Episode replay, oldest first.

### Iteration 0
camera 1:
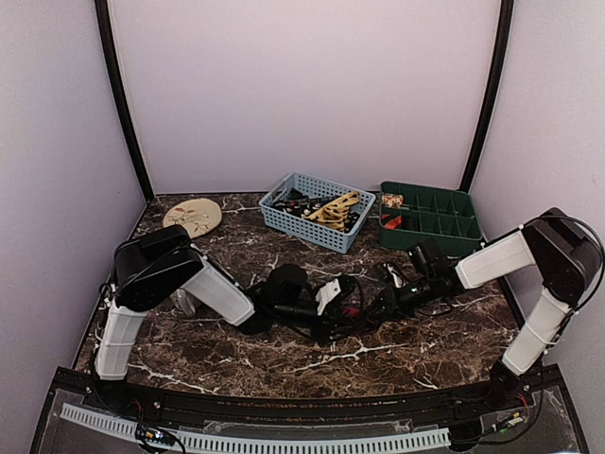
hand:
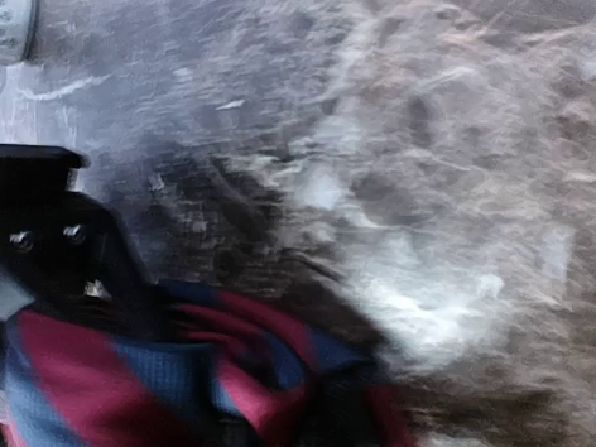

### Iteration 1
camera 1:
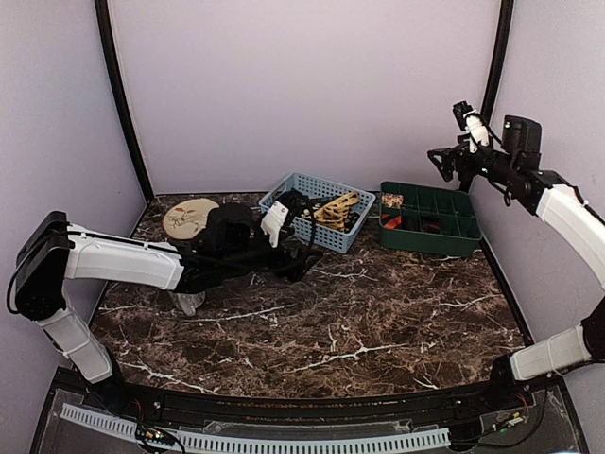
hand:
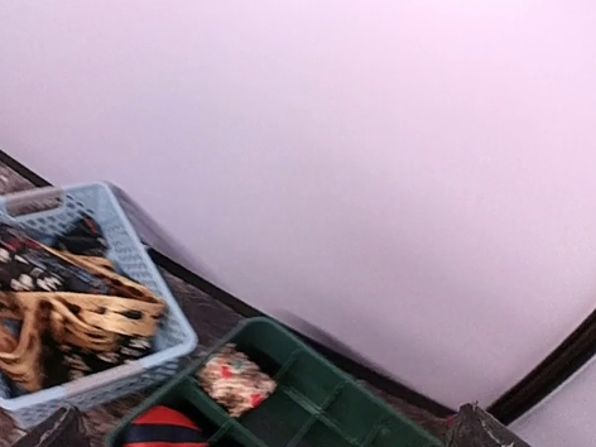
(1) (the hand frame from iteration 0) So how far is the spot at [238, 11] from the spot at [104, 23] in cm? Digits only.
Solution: 11.4
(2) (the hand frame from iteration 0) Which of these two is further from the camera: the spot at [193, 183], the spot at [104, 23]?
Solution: spot at [104, 23]
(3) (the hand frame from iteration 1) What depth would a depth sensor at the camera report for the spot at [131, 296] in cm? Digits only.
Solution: 47.0
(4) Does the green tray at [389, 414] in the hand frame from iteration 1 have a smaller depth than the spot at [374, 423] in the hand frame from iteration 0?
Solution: No
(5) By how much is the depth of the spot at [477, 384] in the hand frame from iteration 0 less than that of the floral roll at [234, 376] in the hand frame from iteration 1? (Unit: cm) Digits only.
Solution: 33.1
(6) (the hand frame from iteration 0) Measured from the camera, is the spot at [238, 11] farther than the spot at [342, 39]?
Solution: Yes
